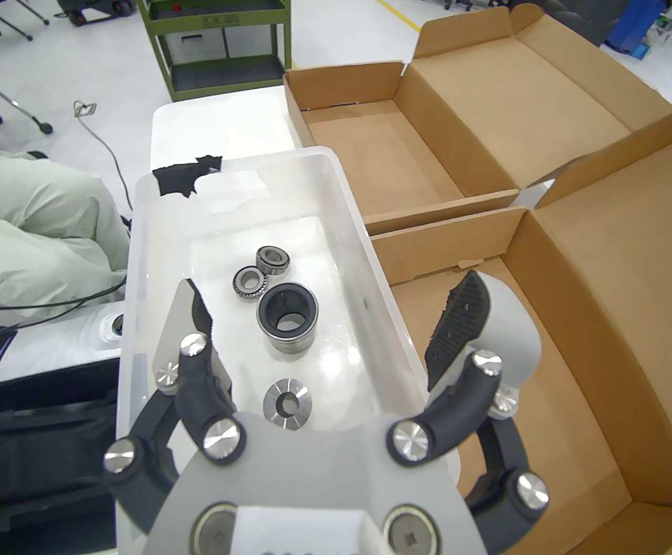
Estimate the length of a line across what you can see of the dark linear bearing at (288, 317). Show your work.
True size: about 5.0 cm
Opposite edges: (257, 317), (317, 317)
Size in pixels = 317 - 257 = 60 px
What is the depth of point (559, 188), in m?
0.23
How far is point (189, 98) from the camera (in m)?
1.25
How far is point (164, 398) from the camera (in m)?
0.08
